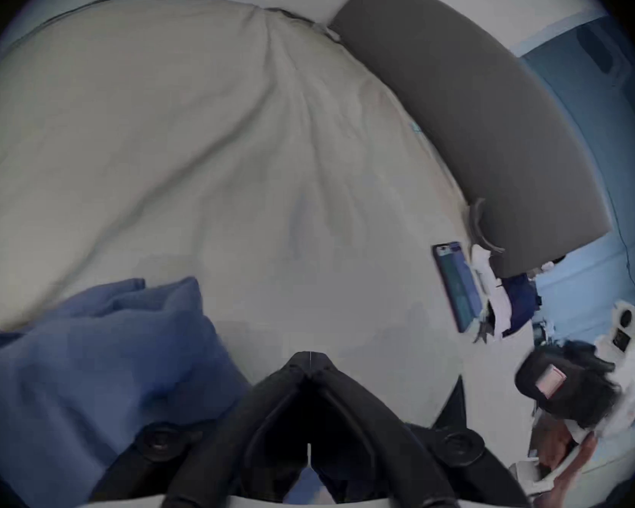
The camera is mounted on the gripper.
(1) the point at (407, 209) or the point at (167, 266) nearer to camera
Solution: The point at (167, 266)
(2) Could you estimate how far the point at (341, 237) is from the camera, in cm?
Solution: 22.1 cm
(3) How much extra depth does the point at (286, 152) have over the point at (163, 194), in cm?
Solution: 9.0 cm
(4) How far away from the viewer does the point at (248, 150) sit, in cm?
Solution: 19.0 cm
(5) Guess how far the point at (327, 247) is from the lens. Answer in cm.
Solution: 20.5 cm
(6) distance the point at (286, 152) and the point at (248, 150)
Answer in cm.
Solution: 4.5 cm
